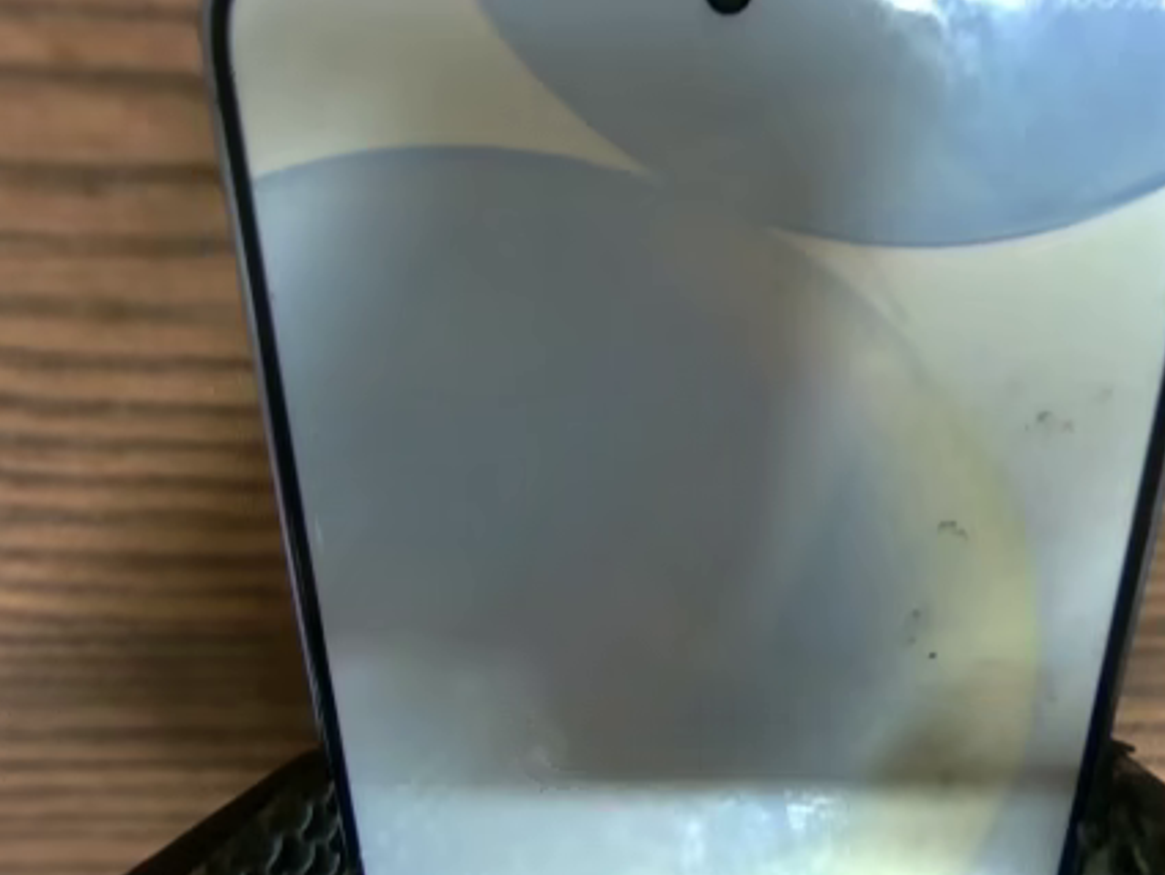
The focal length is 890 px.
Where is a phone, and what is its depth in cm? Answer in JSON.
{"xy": [725, 267], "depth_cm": 7.0}
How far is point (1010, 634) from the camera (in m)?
0.081
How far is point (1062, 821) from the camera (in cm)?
8.9
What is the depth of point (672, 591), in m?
0.080
